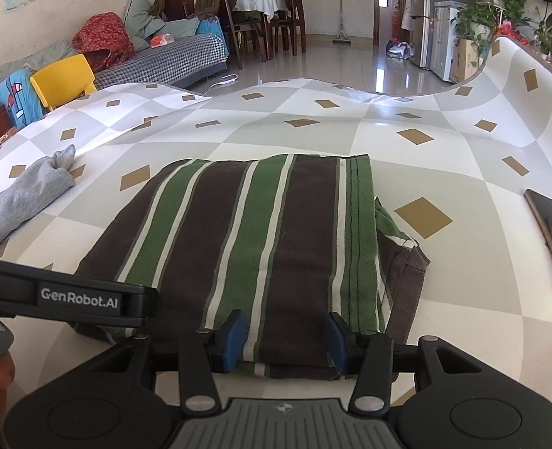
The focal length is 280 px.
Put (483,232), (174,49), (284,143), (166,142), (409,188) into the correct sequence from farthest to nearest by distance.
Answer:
(174,49), (166,142), (284,143), (409,188), (483,232)

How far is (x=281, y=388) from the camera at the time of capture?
5.68 inches

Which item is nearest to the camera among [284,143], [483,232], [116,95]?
[483,232]

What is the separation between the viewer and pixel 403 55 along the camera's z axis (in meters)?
2.781

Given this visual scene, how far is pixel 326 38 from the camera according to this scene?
3828mm

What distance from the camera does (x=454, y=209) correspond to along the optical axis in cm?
24.4

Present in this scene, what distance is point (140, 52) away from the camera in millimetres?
1494

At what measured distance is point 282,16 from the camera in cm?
239.4

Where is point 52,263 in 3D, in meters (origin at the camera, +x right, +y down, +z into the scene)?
(-0.242, 0.036, 0.240)

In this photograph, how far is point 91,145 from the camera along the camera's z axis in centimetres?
63.5

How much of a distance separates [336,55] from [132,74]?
8.061 ft

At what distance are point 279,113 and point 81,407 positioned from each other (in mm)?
538

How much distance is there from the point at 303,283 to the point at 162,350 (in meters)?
0.107

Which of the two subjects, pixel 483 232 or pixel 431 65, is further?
pixel 431 65

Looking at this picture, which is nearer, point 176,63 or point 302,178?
point 302,178

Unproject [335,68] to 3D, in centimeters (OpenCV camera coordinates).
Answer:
(51.1, -139.1, 225.4)

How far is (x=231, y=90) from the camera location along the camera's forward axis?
1.697 m

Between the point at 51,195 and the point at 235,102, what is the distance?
0.418 metres

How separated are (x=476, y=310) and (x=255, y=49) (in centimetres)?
283.5

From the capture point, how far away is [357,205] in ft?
0.664

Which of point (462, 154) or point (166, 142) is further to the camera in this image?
point (166, 142)

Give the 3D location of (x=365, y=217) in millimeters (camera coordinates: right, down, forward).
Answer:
(62, -5, 193)

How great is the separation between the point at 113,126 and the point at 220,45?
65.47 inches
